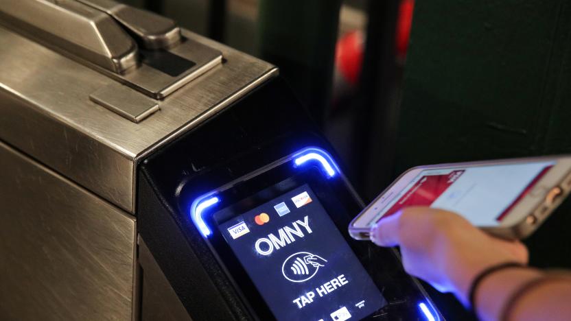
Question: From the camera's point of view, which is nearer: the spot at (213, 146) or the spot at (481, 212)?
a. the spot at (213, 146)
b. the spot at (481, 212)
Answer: b

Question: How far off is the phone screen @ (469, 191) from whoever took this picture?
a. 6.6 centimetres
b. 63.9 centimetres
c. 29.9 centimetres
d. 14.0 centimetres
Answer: b

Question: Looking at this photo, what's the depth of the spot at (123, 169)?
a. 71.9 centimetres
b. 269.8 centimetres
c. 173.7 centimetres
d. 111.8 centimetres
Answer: a

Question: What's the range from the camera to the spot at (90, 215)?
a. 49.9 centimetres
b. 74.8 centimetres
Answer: b

